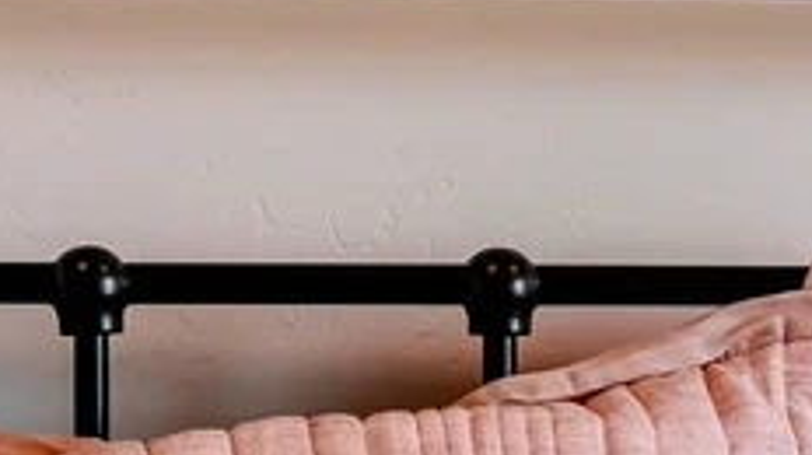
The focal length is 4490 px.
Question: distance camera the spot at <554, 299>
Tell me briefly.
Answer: Looks like 2.33 m.

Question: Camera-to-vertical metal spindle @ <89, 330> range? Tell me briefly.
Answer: I'd estimate 2.28 m.

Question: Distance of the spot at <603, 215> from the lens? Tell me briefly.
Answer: Estimated at 2.40 m.

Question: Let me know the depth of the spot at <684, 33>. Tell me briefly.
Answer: Roughly 2.41 m.

